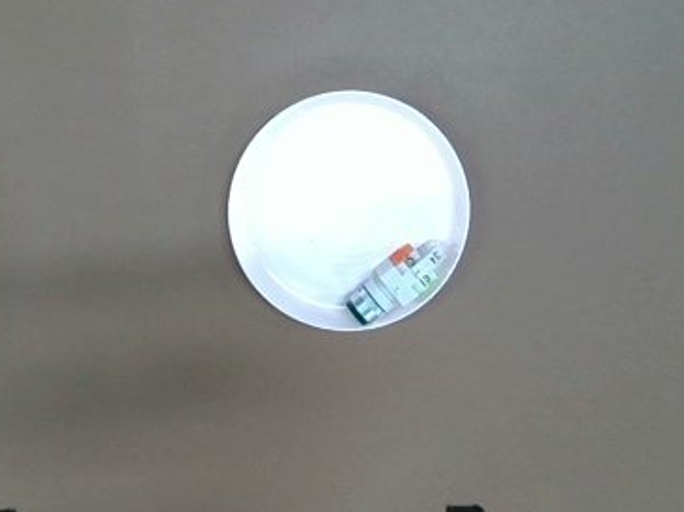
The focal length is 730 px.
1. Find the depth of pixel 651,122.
58.0 cm.
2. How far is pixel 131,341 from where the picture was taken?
58.2 cm.
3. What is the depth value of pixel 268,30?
55.0 cm.
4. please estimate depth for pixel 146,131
55.7 cm.
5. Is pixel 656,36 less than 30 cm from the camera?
No.
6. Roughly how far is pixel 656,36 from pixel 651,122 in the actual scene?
6.5 cm.
